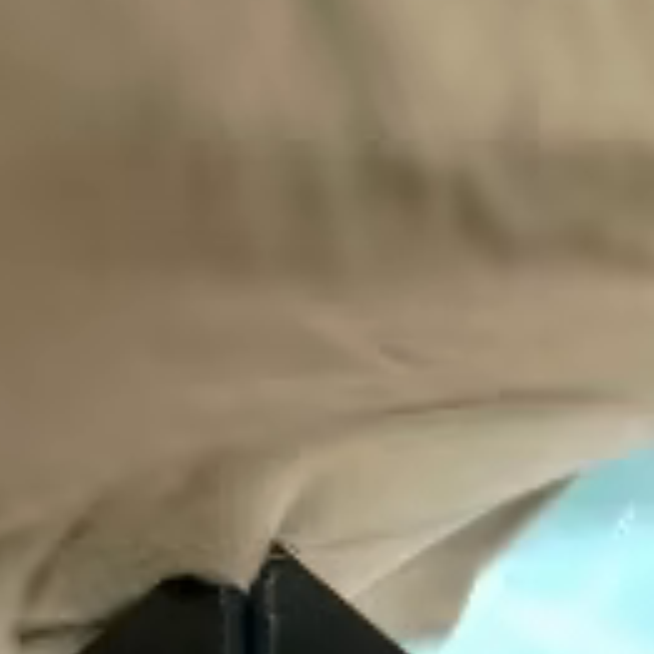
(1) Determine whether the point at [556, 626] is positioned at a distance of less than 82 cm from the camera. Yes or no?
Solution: Yes.
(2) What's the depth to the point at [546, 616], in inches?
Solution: 15.6 in.
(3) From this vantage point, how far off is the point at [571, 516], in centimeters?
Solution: 38.5 cm.
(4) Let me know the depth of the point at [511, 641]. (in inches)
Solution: 15.3 in.
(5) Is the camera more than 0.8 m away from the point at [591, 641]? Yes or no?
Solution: No.
